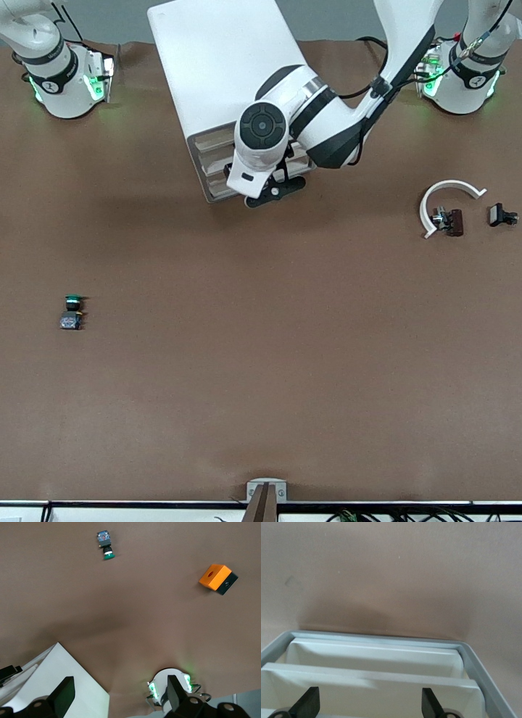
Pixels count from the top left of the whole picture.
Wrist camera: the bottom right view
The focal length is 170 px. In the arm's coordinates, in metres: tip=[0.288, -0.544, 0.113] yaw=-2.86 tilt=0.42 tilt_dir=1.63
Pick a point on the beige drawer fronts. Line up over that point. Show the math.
Beige drawer fronts: at (367, 679)
Where the gripper would land: (375, 671)
Offset right in the picture ≈ -0.008 m
Offset up in the picture ≈ -0.006 m
Picture right, in the arm's axes = (cos(yaw), sin(yaw)) = (cos(-2.86), sin(-2.86)) = (-0.961, -0.278)
Picture up, in the arm's axes = (-sin(yaw), cos(yaw)) = (0.278, -0.961)
Move = offset right * picture right + offset up * picture up = -0.008 * (-0.961, -0.278) + (-0.006) * (0.278, -0.961) = (0.006, 0.008) m
Target = tip + move = (0.288, -0.544) + (0.006, 0.008) = (0.294, -0.536) m
Length of the move = sqrt(0.006^2 + 0.008^2) = 0.010 m
Lined up already (within 0.02 m)? 0.010 < 0.02, so yes
